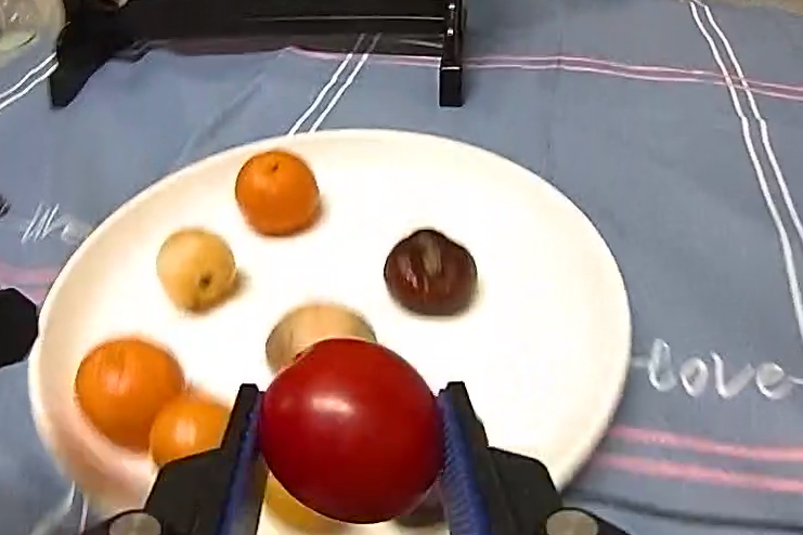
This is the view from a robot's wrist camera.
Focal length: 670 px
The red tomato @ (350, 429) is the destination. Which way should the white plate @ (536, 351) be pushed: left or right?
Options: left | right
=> left
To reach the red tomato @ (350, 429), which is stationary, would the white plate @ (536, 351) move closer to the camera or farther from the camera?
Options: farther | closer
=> closer
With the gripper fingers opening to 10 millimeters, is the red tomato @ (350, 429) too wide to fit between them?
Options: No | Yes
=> Yes
